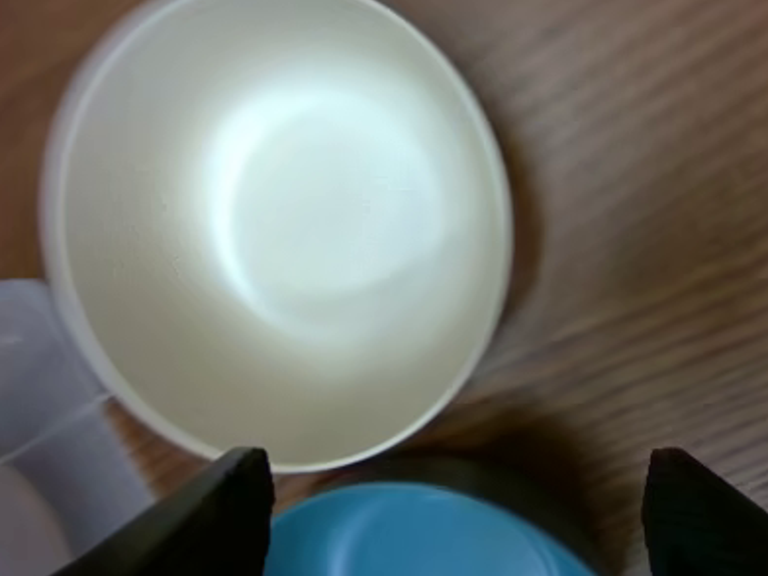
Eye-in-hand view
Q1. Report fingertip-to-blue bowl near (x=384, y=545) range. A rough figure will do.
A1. Roughly 9 inches.

